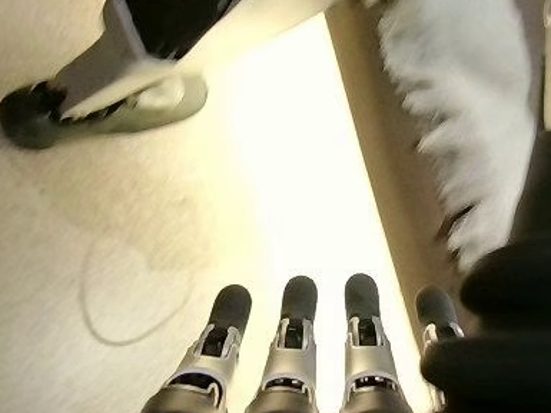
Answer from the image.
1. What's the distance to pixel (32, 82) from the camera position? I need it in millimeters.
around 410 mm
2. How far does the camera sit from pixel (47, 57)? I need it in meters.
around 0.414 m
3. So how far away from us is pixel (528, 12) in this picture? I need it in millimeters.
around 234 mm
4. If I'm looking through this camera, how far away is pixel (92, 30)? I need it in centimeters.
around 42.4 cm
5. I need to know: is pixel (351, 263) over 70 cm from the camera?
nope
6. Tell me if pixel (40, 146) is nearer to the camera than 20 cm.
nope
